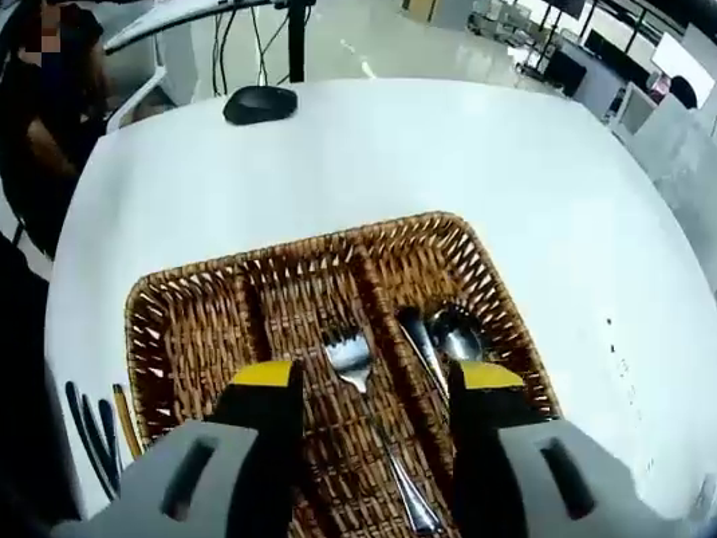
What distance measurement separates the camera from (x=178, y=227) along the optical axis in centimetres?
23.1

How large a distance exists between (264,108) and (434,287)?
0.965 feet

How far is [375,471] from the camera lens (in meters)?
0.155

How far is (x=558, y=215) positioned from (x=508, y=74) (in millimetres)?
3692

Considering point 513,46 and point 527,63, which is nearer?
point 527,63

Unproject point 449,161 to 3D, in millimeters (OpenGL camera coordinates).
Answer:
(112, 131, -317)

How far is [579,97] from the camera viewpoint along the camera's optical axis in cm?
239.3

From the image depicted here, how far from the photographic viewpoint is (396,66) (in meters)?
2.153

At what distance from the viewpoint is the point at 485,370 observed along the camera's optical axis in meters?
0.098

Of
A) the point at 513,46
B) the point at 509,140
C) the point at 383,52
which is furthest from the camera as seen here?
the point at 513,46

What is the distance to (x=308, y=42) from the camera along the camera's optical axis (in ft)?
7.535

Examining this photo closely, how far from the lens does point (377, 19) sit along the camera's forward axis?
299.1 cm

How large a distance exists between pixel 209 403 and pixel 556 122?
762 mm

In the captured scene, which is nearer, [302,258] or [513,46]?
[302,258]

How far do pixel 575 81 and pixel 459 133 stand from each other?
4062mm

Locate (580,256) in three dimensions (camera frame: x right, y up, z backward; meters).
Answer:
(0.278, 0.008, -0.275)

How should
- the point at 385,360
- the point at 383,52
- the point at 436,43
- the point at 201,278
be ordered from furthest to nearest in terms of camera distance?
the point at 436,43, the point at 383,52, the point at 385,360, the point at 201,278

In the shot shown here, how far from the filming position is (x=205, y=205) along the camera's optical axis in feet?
0.806

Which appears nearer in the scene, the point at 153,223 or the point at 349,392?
the point at 349,392

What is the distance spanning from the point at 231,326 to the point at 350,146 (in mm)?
233

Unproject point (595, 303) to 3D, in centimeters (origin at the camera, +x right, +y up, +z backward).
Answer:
(27.6, -5.0, -24.4)

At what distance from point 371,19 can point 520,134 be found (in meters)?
4.275

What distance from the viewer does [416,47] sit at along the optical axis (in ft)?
8.254
